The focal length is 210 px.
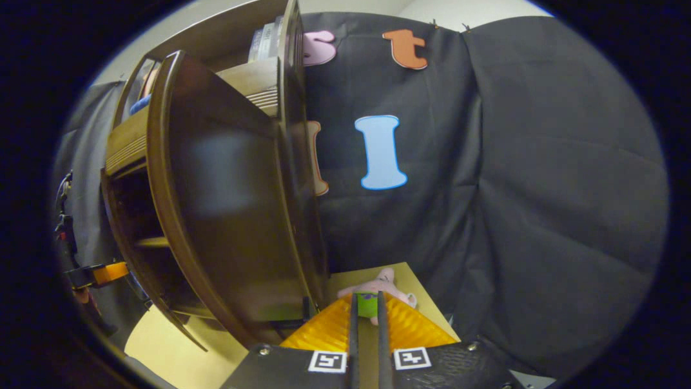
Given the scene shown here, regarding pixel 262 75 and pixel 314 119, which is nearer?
pixel 262 75

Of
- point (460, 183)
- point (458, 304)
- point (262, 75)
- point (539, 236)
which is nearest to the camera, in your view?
point (262, 75)

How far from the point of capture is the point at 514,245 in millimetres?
592

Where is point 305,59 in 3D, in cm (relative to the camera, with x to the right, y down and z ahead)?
(-15.7, -56.6, 59.9)

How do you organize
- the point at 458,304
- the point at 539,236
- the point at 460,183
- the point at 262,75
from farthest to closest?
the point at 458,304 > the point at 460,183 > the point at 539,236 > the point at 262,75

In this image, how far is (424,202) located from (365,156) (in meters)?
0.306

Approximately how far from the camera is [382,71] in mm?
644

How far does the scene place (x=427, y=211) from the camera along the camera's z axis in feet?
2.531

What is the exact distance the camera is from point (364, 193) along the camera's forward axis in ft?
2.345

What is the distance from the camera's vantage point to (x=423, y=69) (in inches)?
25.87

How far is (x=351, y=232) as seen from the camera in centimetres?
73.9

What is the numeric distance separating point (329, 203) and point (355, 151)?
0.220 meters

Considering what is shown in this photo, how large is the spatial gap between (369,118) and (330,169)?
0.788 feet

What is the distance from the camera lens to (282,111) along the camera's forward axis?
0.980 feet

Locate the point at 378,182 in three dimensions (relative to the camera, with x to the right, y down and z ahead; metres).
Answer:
(0.115, -0.049, 0.714)

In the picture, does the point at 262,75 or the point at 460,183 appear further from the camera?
the point at 460,183

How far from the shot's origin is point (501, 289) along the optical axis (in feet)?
2.092

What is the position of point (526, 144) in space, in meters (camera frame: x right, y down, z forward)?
(0.627, -0.220, 0.500)

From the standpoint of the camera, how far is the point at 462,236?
0.828 meters

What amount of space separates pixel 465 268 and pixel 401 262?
1.314 ft

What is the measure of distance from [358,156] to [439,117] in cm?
37.7

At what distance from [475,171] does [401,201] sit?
1.215 feet
